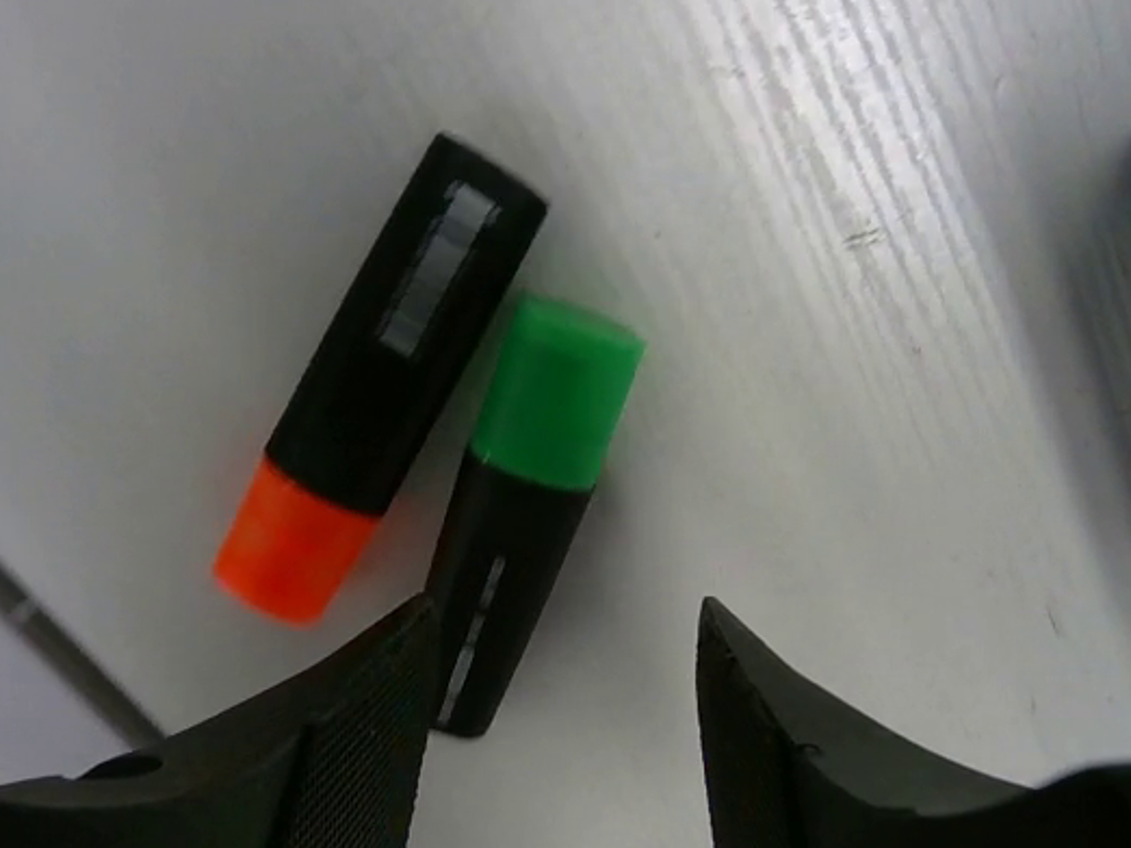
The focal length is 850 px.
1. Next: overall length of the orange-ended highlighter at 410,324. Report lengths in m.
0.102 meters
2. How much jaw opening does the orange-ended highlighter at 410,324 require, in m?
0.025 meters
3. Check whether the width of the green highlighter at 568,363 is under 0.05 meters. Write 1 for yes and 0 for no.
1
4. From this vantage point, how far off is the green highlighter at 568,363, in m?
0.159 meters
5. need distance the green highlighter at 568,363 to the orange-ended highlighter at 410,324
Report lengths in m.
0.030 meters
